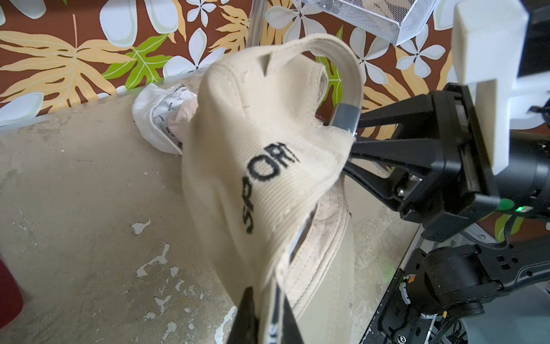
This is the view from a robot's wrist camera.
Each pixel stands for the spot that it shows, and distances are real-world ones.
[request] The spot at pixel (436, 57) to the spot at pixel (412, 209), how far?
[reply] 496mm
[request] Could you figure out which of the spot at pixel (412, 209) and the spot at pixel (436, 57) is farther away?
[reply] the spot at pixel (436, 57)
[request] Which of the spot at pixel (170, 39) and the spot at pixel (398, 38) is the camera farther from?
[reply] the spot at pixel (170, 39)
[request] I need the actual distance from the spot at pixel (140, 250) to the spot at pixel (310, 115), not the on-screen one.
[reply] 372mm
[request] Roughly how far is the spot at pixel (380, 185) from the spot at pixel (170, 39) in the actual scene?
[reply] 664mm
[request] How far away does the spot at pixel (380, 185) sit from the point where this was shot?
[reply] 200mm
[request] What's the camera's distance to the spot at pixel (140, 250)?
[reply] 390mm
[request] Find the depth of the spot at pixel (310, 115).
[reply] 159mm
